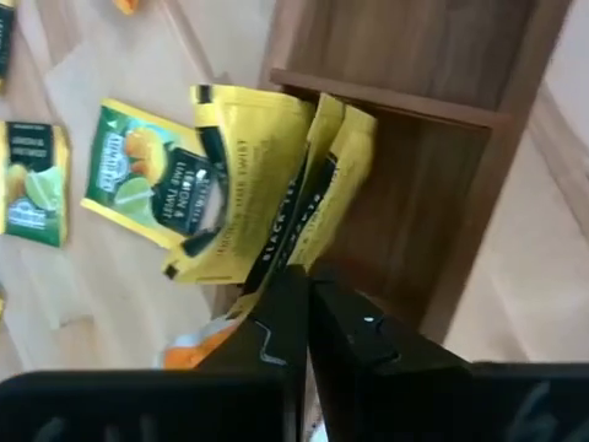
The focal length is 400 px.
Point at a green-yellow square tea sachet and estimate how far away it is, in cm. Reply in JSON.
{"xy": [28, 143], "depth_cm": 24.9}
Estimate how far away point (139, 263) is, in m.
0.230
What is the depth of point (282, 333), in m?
0.068
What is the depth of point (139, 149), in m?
0.211
